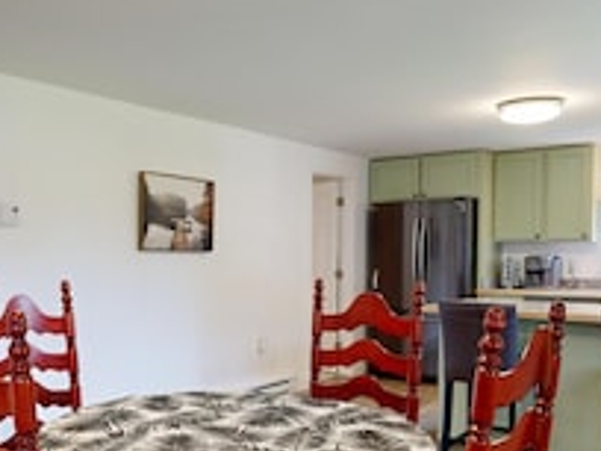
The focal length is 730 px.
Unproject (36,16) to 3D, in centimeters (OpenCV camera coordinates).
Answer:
(-110, -86, 294)

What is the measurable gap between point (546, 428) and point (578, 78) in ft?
10.1

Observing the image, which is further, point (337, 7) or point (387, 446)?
point (337, 7)

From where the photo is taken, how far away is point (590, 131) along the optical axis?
6237 millimetres

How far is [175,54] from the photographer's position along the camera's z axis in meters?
3.62

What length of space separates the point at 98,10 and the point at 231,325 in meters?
3.23

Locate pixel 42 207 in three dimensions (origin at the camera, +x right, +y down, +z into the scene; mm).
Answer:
(-1497, -99, 4018)

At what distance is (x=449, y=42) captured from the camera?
3.61 metres

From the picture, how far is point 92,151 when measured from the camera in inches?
174

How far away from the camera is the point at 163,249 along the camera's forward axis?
16.2ft

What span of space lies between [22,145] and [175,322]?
174cm

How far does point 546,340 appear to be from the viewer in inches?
66.9

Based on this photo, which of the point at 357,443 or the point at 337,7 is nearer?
the point at 357,443

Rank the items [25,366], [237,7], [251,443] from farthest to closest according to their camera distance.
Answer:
[237,7] → [251,443] → [25,366]

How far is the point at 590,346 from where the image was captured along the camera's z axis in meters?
4.42

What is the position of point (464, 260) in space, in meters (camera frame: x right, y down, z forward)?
(1.38, 0.35, 6.98)

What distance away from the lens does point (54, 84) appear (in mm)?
4093

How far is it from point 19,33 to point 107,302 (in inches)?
73.2

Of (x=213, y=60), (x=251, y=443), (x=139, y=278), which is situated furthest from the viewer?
(x=139, y=278)

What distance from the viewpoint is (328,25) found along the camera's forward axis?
327 centimetres

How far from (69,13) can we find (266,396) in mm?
1726

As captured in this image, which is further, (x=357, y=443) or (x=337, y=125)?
(x=337, y=125)

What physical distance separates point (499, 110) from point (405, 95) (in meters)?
0.70
